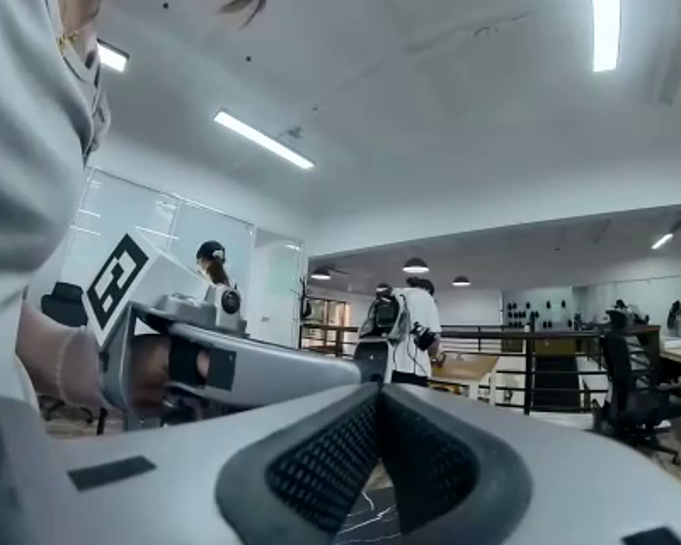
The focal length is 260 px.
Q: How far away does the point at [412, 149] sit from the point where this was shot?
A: Looks like 274.2 centimeters.
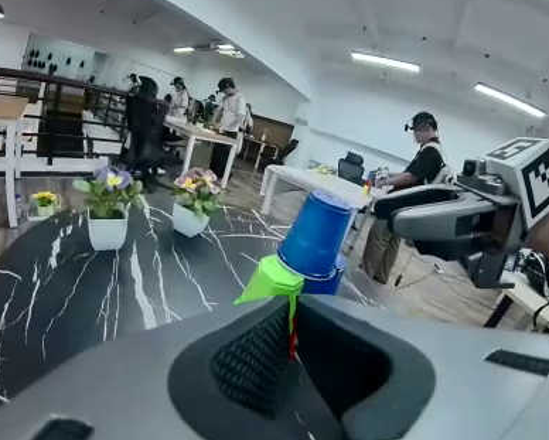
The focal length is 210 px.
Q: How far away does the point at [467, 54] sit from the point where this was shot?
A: Looks like 188.9 centimeters.
